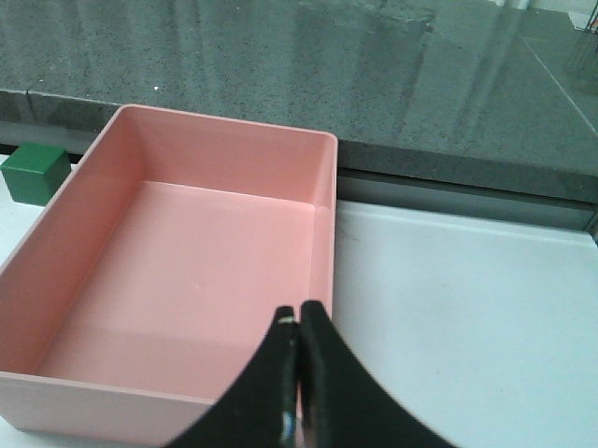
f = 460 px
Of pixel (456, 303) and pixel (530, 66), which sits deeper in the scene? pixel (530, 66)
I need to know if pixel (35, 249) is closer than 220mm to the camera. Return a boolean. false
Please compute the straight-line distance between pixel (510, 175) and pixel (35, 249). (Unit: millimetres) about 497mm
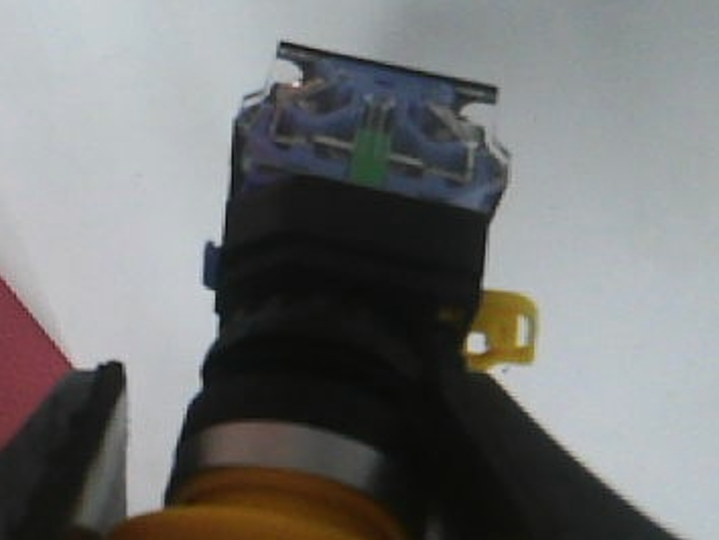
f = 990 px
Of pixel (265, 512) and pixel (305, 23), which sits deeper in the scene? pixel (305, 23)
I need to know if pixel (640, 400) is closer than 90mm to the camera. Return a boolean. false
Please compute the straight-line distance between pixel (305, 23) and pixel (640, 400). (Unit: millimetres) about 113mm
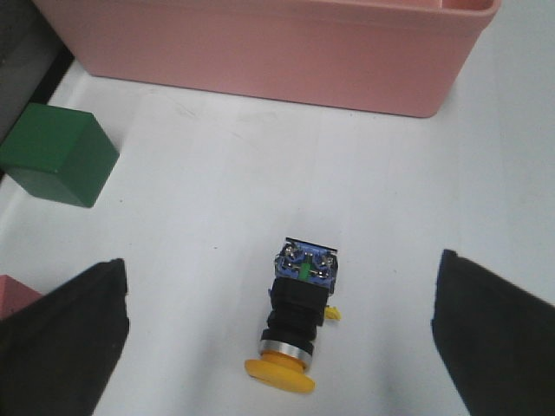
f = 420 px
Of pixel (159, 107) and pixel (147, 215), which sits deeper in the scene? pixel (159, 107)
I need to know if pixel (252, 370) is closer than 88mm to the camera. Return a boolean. false
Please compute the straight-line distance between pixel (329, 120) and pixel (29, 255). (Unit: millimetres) about 234mm
